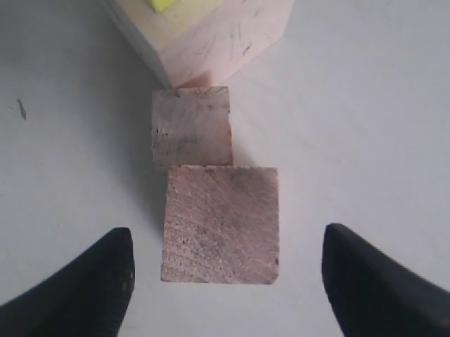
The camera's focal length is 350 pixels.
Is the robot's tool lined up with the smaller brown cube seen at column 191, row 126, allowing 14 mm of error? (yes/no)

No.

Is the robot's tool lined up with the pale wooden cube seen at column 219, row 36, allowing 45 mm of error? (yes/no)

No.

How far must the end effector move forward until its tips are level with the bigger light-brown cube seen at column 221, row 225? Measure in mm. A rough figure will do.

~25 mm.

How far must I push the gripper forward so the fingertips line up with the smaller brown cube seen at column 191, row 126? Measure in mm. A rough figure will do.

~57 mm.

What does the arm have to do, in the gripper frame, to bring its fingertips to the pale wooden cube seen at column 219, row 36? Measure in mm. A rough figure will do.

Left 3 mm, then up 69 mm, then forward 63 mm.

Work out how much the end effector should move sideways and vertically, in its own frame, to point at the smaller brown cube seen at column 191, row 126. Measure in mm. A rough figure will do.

Left 16 mm, then up 29 mm.

